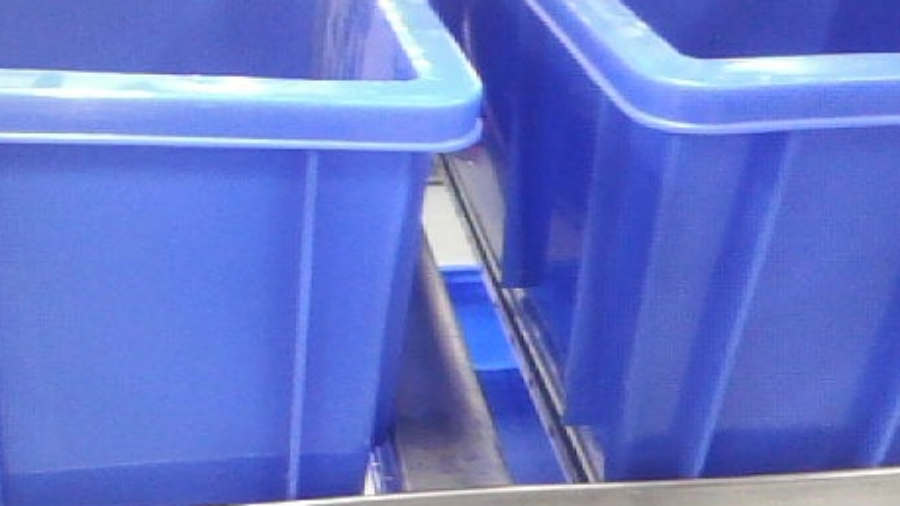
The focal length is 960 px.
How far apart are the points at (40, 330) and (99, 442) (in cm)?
4.8
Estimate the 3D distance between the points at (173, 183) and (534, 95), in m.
0.193
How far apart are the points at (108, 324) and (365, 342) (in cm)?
8.2
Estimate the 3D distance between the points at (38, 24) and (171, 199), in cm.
34.4
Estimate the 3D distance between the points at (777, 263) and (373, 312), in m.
0.130
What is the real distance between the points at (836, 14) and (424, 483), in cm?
58.7
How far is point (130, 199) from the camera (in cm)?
27.8
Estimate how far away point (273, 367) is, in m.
0.317
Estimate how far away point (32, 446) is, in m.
0.323
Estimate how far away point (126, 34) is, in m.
0.571
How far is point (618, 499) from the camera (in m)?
0.340
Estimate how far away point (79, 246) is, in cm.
28.4
